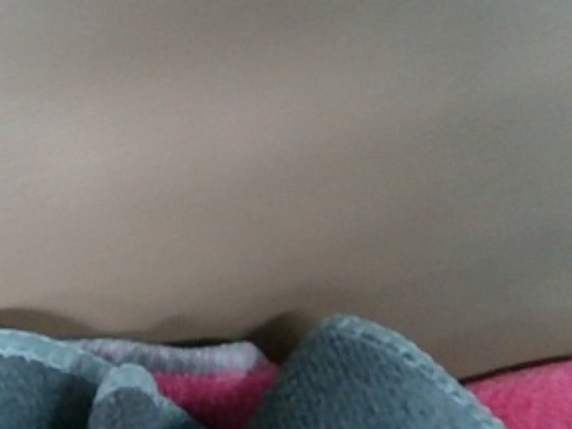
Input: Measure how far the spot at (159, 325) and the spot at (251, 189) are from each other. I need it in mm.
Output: Estimated: 36 mm.
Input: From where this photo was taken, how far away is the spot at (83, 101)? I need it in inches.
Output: 5.7 in or so.
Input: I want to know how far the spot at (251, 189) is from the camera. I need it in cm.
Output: Around 15.8 cm.
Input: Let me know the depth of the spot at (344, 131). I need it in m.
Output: Maybe 0.158 m.
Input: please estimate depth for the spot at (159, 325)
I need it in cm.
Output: I'd say 16.4 cm.
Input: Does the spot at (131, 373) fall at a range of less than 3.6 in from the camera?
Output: no
